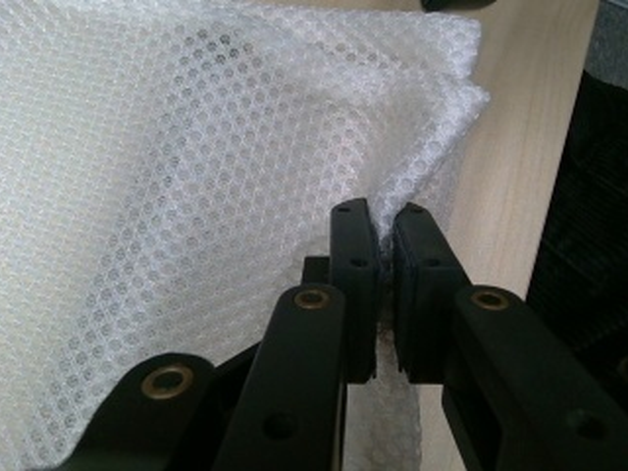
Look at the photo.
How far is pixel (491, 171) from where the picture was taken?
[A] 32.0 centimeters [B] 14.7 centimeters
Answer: [B]
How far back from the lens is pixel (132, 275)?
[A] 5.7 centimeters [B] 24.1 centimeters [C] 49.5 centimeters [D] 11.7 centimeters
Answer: [D]
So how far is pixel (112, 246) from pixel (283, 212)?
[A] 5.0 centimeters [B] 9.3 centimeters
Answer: [A]
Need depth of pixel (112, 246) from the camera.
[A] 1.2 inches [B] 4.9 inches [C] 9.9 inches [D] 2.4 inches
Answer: [B]
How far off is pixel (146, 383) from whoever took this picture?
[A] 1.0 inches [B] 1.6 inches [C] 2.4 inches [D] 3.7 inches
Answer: [C]
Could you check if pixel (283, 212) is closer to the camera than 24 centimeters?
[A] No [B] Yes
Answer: [B]
